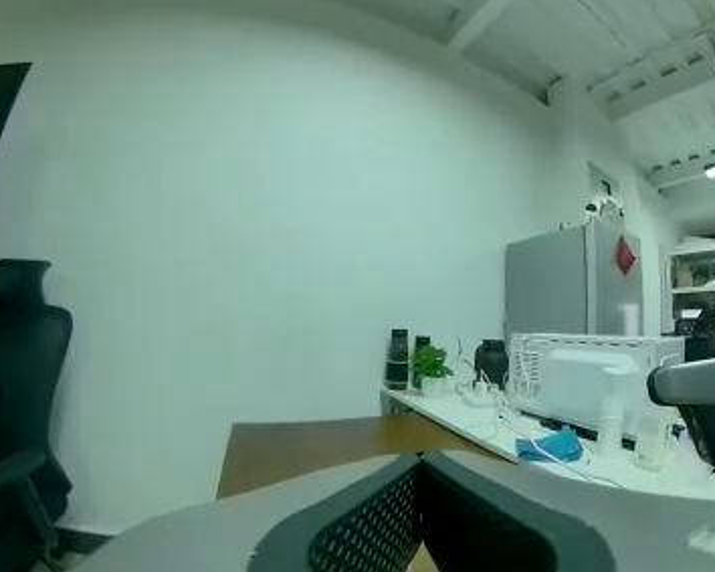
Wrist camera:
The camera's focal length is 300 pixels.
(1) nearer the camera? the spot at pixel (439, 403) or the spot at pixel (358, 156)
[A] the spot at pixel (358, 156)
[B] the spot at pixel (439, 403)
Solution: B
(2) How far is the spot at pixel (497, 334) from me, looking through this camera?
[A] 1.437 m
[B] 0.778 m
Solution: A
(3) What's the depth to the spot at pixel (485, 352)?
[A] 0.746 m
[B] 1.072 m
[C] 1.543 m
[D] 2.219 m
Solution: B
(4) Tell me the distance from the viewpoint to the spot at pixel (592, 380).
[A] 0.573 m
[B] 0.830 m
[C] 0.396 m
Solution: A
